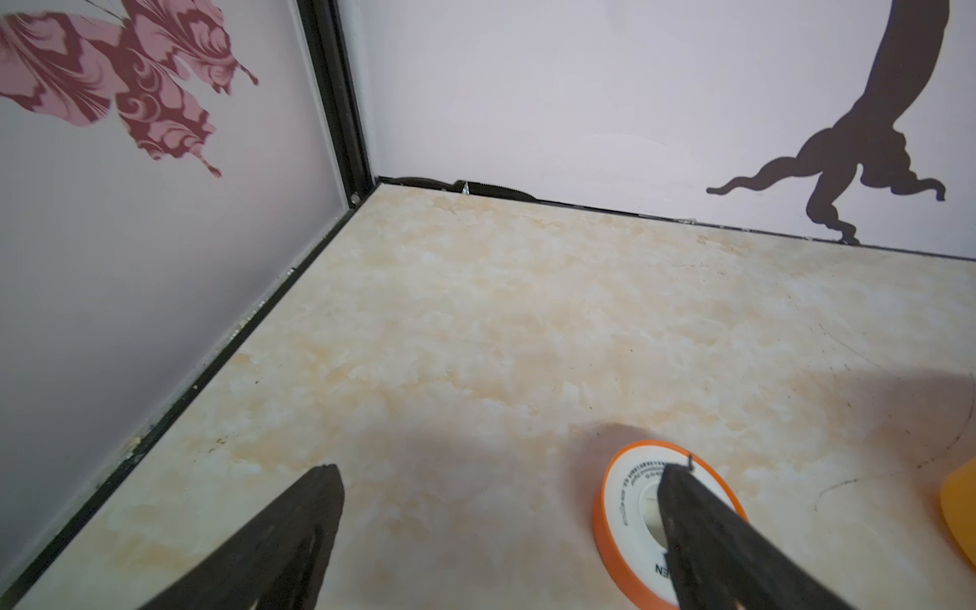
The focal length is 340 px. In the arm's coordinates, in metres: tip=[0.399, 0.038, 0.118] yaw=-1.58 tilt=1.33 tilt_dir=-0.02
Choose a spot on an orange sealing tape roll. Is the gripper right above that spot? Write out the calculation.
Orange sealing tape roll: at (628, 528)
Going straight down, the gripper lands at: (481, 583)
Gap right in the image ~ 0.071 m
Gap up in the image ~ 0.018 m
Image right, in the arm's axes = (cos(yaw), sin(yaw)) = (cos(-1.58), sin(-1.58)) = (-0.009, -1.000)
Image up, in the arm's axes = (-sin(yaw), cos(yaw)) = (1.000, -0.009)
Move = gap right * image right + gap up * image up = 0.071 * (-0.009, -1.000) + 0.018 * (1.000, -0.009) = (0.017, -0.071) m
Goal = tip + move = (0.399, 0.038) + (0.017, -0.071) = (0.416, -0.033) m
Distance to move = sqrt(0.017**2 + (-0.071)**2) = 0.073 m
Lined up (within 0.02 m)? 0.073 >= 0.02, so no
